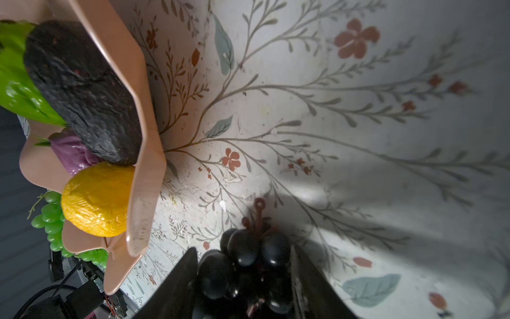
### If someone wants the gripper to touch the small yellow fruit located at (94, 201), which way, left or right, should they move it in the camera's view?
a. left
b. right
a

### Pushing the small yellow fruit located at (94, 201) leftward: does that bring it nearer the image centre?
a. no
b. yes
a

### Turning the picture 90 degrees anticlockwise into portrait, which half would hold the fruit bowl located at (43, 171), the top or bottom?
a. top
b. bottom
b

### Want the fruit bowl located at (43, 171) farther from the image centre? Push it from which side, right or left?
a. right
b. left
a

